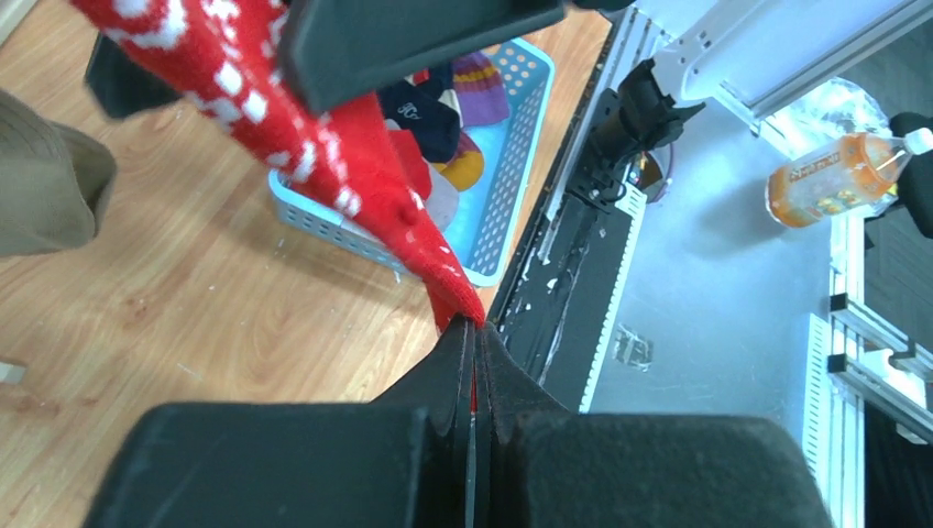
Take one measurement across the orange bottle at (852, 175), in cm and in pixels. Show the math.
Actual span ≈ 9.8 cm
Endpoints: (836, 141), (866, 203)
Apparent span = sqrt((866 - 836)^2 + (203 - 141)^2) = 69 px
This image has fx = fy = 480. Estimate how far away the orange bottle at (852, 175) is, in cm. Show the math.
Depth = focal length * actual span / apparent span = 480 * 9.8 / 69 = 68.2 cm
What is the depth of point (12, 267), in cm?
35.3
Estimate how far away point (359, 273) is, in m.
0.461
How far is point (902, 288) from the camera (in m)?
2.416
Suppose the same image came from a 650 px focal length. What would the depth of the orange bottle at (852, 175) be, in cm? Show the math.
Depth = focal length * actual span / apparent span = 650 * 9.8 / 69 = 92.3 cm
